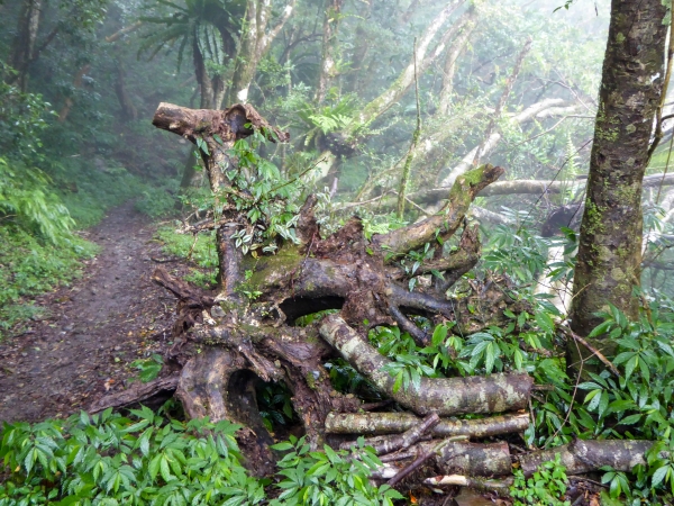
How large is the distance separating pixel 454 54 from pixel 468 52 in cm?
544

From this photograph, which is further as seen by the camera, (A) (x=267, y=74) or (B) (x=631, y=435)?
(A) (x=267, y=74)

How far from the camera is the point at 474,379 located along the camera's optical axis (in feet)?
11.1

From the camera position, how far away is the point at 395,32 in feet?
60.5

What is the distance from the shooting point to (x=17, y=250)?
304 inches

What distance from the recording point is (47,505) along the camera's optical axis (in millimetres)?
2621

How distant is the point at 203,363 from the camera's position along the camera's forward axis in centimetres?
369

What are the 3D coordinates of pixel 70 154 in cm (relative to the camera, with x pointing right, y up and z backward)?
(-837, 308, -1378)

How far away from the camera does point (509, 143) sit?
520 inches

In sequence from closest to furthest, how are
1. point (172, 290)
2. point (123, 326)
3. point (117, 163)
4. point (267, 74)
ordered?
point (172, 290) → point (123, 326) → point (267, 74) → point (117, 163)

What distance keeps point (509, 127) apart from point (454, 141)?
1.64 m

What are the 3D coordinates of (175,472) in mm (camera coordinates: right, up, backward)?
(-985, -1342, -2686)

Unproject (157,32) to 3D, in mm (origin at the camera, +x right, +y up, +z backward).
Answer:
(-5090, 6271, -12484)

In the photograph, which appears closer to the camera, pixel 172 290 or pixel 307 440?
pixel 307 440

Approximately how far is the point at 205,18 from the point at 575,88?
15.0 m

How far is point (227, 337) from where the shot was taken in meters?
3.65

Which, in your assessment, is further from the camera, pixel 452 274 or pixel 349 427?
pixel 452 274

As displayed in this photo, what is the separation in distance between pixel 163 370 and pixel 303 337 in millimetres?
1362

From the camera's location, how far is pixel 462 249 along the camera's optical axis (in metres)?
4.35

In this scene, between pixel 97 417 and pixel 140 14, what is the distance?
62.7ft

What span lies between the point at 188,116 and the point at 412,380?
3451 millimetres

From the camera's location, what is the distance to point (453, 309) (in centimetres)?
409

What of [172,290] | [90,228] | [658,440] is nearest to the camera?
[658,440]
